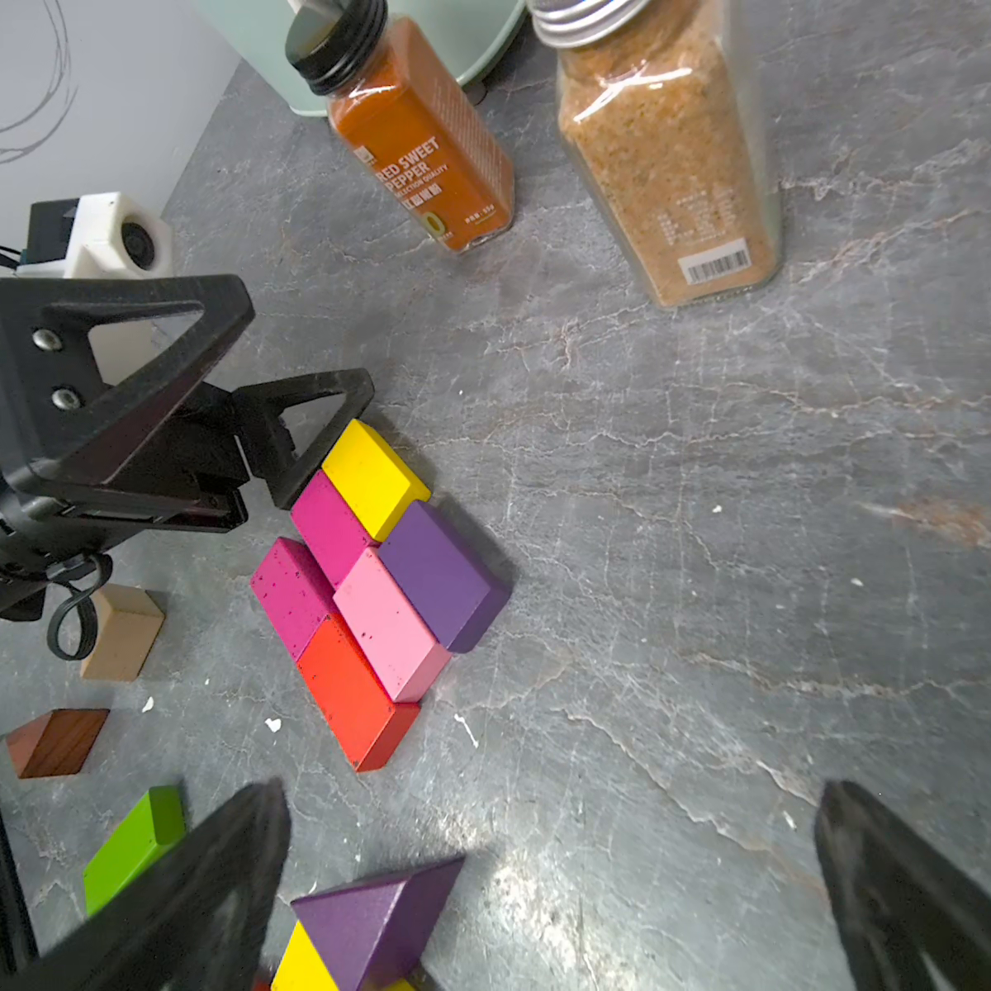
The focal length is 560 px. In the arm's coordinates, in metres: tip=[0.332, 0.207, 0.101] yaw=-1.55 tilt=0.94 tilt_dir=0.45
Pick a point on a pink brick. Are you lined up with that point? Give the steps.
Pink brick: pixel (405, 655)
Where the gripper would land, going straight down: (704, 773)
Error right in the picture ≈ -0.112 m
Error up in the picture ≈ 0.035 m
Picture right, in the arm's axes = (cos(yaw), sin(yaw)) = (cos(-1.55), sin(-1.55)) = (0.021, -1.000)
Picture up, in the arm's axes = (-sin(yaw), cos(yaw)) = (1.000, 0.021)
Move = error right × picture right + error up × picture up = -0.112 × (0.021, -1.000) + 0.035 × (1.000, 0.021) = (0.033, 0.113) m
New position = tip + move = (0.332, 0.207) + (0.033, 0.113) = (0.365, 0.320) m
Length of the move = √(0.033² + 0.113²) = 0.118 m
Lined up (within 0.02 m)? 0.118 ≥ 0.02, so no
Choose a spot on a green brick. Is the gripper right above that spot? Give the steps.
Green brick: pixel (152, 827)
Where the gripper would land, going straight down: (704, 773)
Error right in the picture ≈ -0.268 m
Error up in the picture ≈ -0.034 m
Picture right, in the arm's axes = (cos(yaw), sin(yaw)) = (cos(-1.55), sin(-1.55)) = (0.021, -1.000)
Picture up, in the arm's axes = (-sin(yaw), cos(yaw)) = (1.000, 0.021)
Move = error right × picture right + error up × picture up = -0.268 × (0.021, -1.000) + (-0.034) × (1.000, 0.021) = (-0.040, 0.267) m
New position = tip + move = (0.332, 0.207) + (-0.040, 0.267) = (0.292, 0.474) m
Length of the move = √((-0.040)² + 0.267²) = 0.270 m
Lined up (within 0.02 m)? 0.270 ≥ 0.02, so no
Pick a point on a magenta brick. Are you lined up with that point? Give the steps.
Magenta brick: pixel (334, 534)
Where the gripper would land, going straight down: (704, 773)
Error right in the picture ≈ -0.164 m
Error up in the picture ≈ 0.089 m
Picture right, in the arm's axes = (cos(yaw), sin(yaw)) = (cos(-1.55), sin(-1.55)) = (0.021, -1.000)
Picture up, in the arm's axes = (-sin(yaw), cos(yaw)) = (1.000, 0.021)
Move = error right × picture right + error up × picture up = -0.164 × (0.021, -1.000) + 0.089 × (1.000, 0.021) = (0.086, 0.166) m
New position = tip + move = (0.332, 0.207) + (0.086, 0.166) = (0.418, 0.373) m
Length of the move = √(0.086² + 0.166²) = 0.187 m
Lined up (within 0.02 m)? 0.187 ≥ 0.02, so no
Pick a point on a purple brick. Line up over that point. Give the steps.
Purple brick: pixel (455, 593)
Where the gripper would land, going straight down: (704, 773)
Error right in the picture ≈ -0.089 m
Error up in the picture ≈ 0.057 m
Picture right, in the arm's axes = (cos(yaw), sin(yaw)) = (cos(-1.55), sin(-1.55)) = (0.021, -1.000)
Picture up, in the arm's axes = (-sin(yaw), cos(yaw)) = (1.000, 0.021)
Move = error right × picture right + error up × picture up = -0.089 × (0.021, -1.000) + 0.057 × (1.000, 0.021) = (0.055, 0.090) m
New position = tip + move = (0.332, 0.207) + (0.055, 0.090) = (0.387, 0.297) m
Length of the move = √(0.055² + 0.090²) = 0.105 m
Lined up already (within 0.02 m)? 0.105 ≥ 0.02, so no
